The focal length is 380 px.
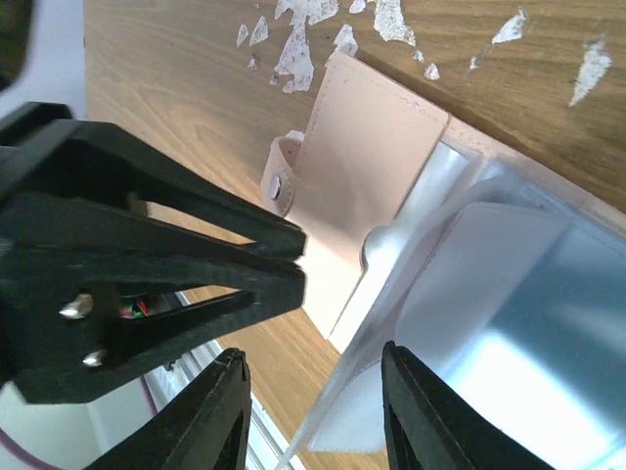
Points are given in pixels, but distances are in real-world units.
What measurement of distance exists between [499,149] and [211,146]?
0.600ft

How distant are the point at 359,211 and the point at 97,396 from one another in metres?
0.107

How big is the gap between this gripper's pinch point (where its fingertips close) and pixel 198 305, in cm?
4.9

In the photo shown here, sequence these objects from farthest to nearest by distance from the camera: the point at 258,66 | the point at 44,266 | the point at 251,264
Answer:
the point at 258,66
the point at 251,264
the point at 44,266

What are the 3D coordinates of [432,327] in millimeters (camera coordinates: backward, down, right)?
(-122, 29, 38)

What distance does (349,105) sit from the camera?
5.76 inches

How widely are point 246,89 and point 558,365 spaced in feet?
0.607

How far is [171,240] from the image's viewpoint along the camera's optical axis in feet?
0.333

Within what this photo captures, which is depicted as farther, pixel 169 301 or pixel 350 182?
pixel 169 301

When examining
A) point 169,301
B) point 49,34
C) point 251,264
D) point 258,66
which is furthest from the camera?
point 49,34

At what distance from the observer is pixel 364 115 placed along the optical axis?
5.58 inches

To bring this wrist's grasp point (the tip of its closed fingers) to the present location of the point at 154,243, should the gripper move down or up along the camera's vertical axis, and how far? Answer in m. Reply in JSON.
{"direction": "up", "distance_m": 0.031}

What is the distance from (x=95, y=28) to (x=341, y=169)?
0.423 m

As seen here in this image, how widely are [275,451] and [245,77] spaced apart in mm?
217

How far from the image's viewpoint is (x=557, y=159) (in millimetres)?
100

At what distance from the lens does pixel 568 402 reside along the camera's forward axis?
103 mm

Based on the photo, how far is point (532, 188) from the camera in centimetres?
10.3

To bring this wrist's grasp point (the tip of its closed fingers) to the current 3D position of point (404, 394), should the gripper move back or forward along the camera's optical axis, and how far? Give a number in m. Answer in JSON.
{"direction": "back", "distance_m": 0.018}

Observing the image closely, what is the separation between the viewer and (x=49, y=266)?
86 mm

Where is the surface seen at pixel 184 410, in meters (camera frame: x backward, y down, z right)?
(-0.063, 0.029, -0.022)

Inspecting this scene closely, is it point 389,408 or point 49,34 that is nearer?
point 389,408

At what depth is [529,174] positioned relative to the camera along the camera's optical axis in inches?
4.08

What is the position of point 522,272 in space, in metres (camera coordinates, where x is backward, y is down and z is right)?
(-0.107, 0.010, 0.058)

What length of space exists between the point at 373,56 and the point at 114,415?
2.167ft

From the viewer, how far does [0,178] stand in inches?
3.70

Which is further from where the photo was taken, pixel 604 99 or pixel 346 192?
pixel 346 192

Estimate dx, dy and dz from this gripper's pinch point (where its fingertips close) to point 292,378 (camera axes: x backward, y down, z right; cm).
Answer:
(-11.0, 4.3, -1.2)
